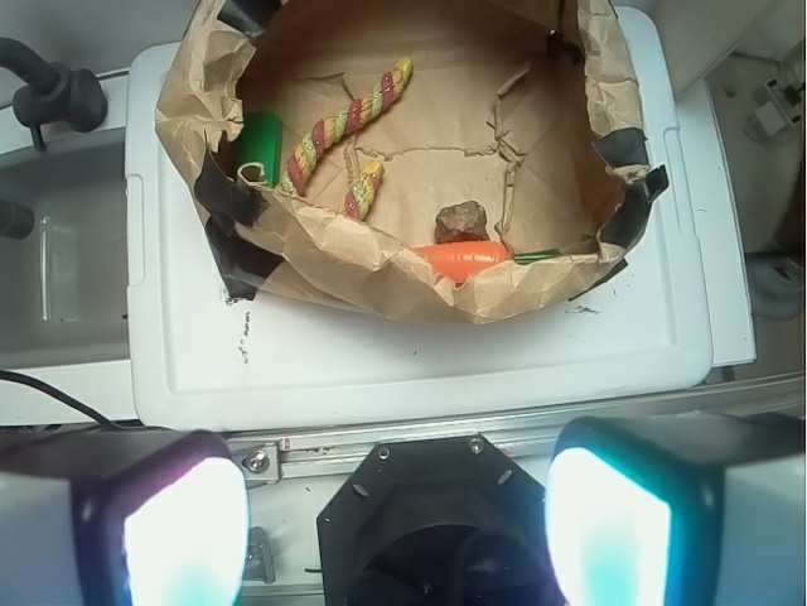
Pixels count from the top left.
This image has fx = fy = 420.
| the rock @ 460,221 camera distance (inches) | 10.7 |
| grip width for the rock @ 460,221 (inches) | 1.3 |
